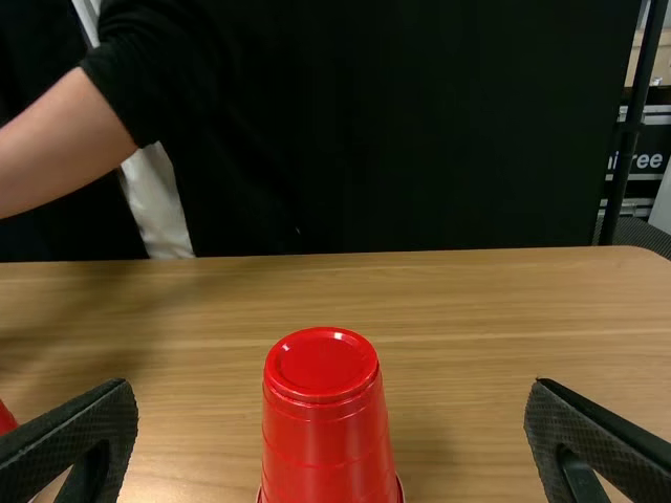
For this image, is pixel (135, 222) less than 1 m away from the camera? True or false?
True

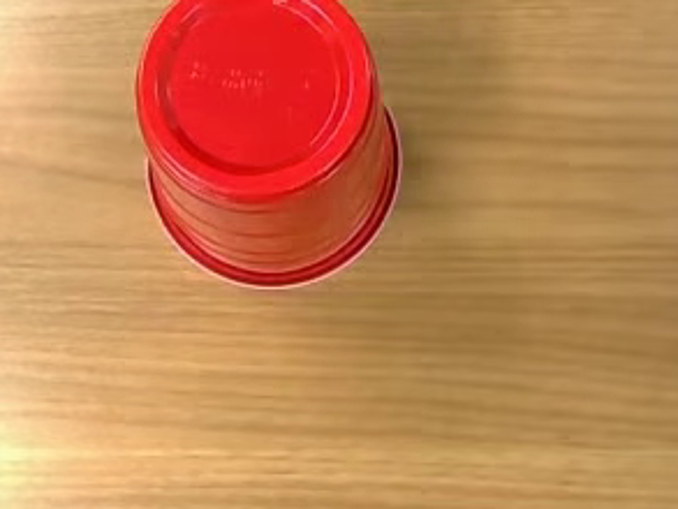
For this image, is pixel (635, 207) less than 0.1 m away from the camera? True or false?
False

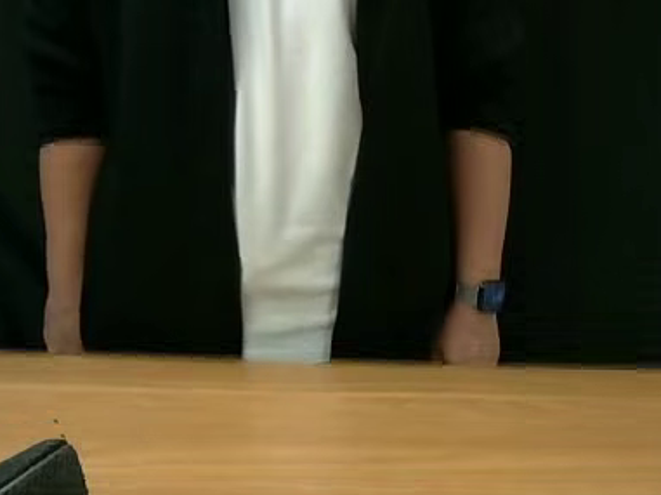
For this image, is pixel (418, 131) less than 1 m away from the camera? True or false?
True

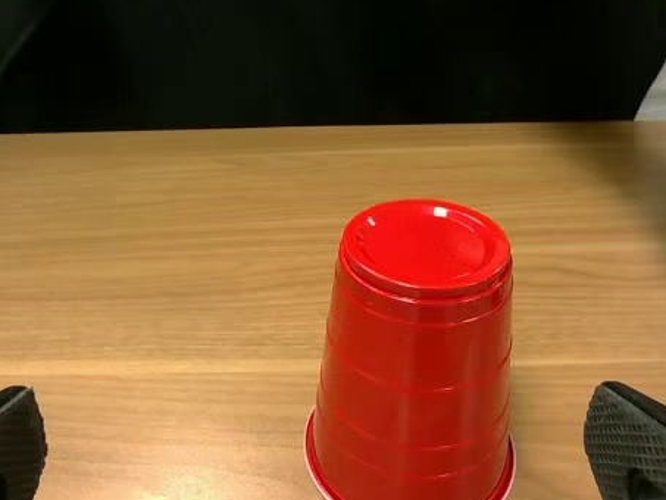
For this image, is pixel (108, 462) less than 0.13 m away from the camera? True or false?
False

